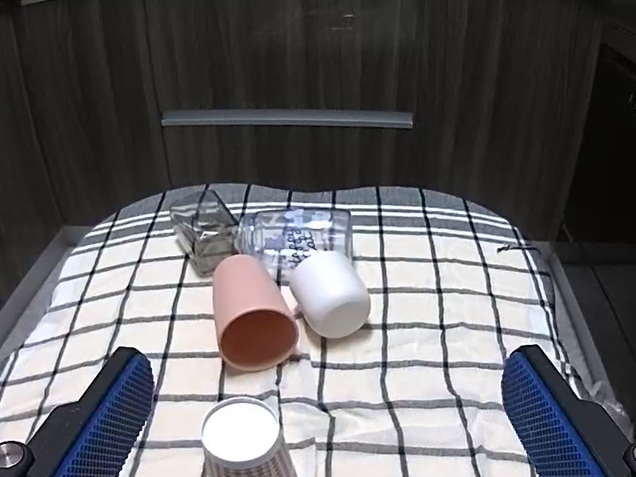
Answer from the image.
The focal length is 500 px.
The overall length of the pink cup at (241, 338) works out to 114mm.
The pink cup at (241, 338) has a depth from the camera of 454mm.
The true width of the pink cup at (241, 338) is 65mm.
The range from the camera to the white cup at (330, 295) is 457mm.
